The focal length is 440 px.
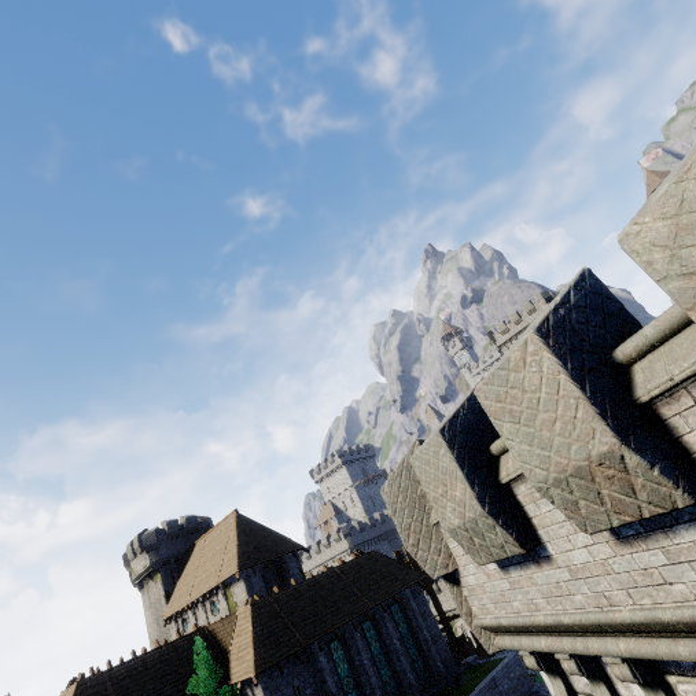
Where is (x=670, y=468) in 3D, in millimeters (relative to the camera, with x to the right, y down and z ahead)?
(2578, 960, 3700)

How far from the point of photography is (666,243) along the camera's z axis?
297 centimetres

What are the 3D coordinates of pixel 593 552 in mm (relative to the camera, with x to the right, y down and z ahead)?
(2677, 2228, 5054)

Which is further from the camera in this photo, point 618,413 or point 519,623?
point 519,623

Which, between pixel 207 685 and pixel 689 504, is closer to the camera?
pixel 689 504

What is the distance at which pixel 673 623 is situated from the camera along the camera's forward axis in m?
4.39

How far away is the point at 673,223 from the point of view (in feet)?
9.51

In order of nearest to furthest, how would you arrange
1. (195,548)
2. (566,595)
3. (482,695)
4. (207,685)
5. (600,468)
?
(600,468) → (566,595) → (207,685) → (482,695) → (195,548)

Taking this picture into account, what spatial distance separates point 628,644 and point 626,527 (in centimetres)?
158

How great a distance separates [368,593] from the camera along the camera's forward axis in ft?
103

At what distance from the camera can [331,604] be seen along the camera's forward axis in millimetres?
29512

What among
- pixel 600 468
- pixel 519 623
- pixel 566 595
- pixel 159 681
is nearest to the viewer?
pixel 600 468

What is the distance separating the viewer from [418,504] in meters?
8.57

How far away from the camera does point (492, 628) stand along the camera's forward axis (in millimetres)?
7540

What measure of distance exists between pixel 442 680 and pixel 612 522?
33.9m

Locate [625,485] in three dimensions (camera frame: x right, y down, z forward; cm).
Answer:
(238, 117, 396)

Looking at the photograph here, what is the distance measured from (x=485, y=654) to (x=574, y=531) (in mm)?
40352

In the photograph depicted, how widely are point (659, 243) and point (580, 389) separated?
143 cm

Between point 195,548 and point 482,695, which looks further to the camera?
point 195,548

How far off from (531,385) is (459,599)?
5.53 metres

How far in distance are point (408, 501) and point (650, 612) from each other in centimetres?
451

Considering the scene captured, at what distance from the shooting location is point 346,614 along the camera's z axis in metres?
29.2

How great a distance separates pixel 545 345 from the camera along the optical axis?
13.7 feet
